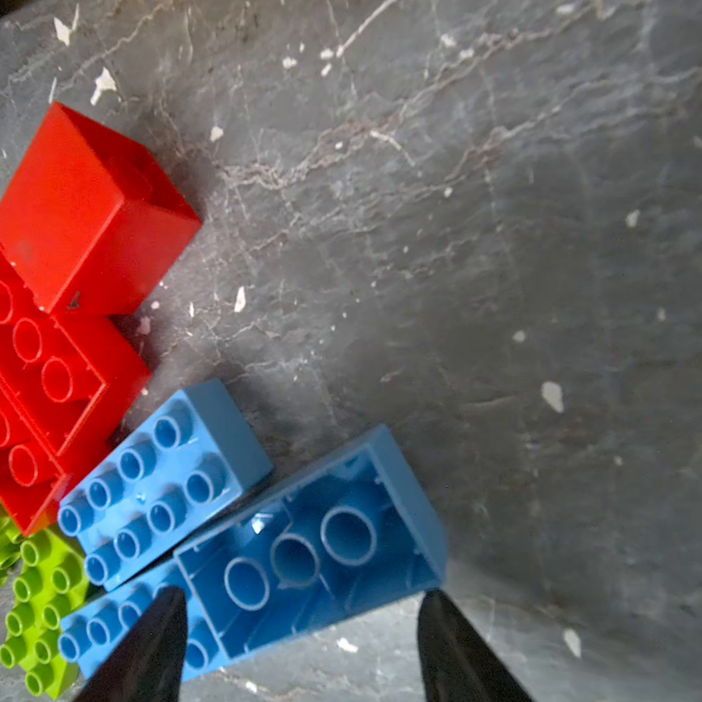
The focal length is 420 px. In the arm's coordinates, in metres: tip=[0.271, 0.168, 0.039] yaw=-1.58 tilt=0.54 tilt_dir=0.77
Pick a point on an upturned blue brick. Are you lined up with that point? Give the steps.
Upturned blue brick: pixel (314, 550)
Where the gripper would land: (313, 585)
Error right in the picture ~ 0.002 m
Error up in the picture ~ 0.010 m
Picture right, in the arm's axes = (cos(yaw), sin(yaw)) = (cos(-1.58), sin(-1.58)) = (-0.009, -1.000)
Picture up, in the arm's axes = (-sin(yaw), cos(yaw)) = (1.000, -0.009)
Move = error right * picture right + error up * picture up = 0.002 * (-0.009, -1.000) + 0.010 * (1.000, -0.009) = (0.010, -0.002) m
New position = tip + move = (0.271, 0.168) + (0.010, -0.002) = (0.281, 0.166) m
Length of the move = sqrt(0.010**2 + (-0.002)**2) = 0.010 m
Lined up (within 0.02 m)? 0.010 < 0.02, so yes
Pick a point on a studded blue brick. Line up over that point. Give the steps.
Studded blue brick: pixel (159, 479)
Where the gripper would land: (313, 585)
Error right in the picture ~ -0.048 m
Error up in the picture ~ 0.019 m
Picture right, in the arm's axes = (cos(yaw), sin(yaw)) = (cos(-1.58), sin(-1.58)) = (-0.009, -1.000)
Picture up, in the arm's axes = (-sin(yaw), cos(yaw)) = (1.000, -0.009)
Move = error right * picture right + error up * picture up = -0.048 * (-0.009, -1.000) + 0.019 * (1.000, -0.009) = (0.019, 0.048) m
New position = tip + move = (0.271, 0.168) + (0.019, 0.048) = (0.290, 0.216) m
Length of the move = sqrt(0.019**2 + 0.048**2) = 0.052 m
Lined up to begin with (within 0.02 m)? 0.052 >= 0.02, so no
